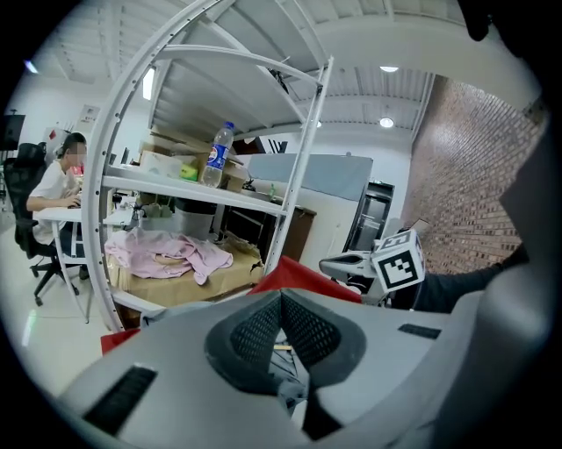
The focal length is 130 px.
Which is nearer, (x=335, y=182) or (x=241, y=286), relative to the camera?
(x=241, y=286)

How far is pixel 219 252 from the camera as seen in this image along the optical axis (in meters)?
0.515

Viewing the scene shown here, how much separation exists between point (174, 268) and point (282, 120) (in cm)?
78.7

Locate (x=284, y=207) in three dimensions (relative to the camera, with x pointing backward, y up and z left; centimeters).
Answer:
(-57.8, 7.1, -1.5)

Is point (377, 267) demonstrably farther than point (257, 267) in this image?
No

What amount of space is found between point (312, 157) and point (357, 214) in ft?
3.416

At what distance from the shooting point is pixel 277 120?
1.919 ft

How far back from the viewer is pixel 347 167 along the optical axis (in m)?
1.534

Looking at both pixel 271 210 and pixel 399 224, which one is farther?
pixel 399 224

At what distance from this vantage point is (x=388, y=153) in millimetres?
3888

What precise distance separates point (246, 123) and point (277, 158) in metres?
1.553

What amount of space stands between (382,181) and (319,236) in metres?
4.445

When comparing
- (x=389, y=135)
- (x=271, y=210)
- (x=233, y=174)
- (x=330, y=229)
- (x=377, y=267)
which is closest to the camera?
(x=377, y=267)

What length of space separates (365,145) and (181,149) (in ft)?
19.440

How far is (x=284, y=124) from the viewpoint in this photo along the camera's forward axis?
0.597m

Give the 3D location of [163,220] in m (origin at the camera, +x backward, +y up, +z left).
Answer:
(-1.110, 0.029, 1.226)

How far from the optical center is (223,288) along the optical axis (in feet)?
1.461

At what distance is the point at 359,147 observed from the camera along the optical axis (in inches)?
169.01

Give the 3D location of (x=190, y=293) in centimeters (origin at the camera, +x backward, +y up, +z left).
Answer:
(-33.6, -21.9, 28.5)

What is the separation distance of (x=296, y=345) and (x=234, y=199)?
363 mm

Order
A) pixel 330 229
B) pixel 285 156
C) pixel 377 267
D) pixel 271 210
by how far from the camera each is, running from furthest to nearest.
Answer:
pixel 285 156 → pixel 330 229 → pixel 271 210 → pixel 377 267

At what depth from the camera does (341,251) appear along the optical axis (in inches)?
60.33

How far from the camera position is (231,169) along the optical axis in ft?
2.013
